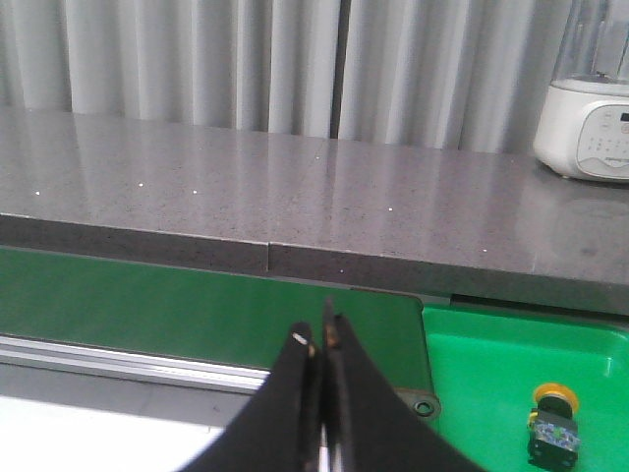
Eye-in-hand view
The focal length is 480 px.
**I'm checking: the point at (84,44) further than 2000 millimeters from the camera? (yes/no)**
No.

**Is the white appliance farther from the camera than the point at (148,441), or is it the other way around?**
The white appliance is the more distant one.

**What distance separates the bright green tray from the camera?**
It's roughly 505 millimeters from the lens.

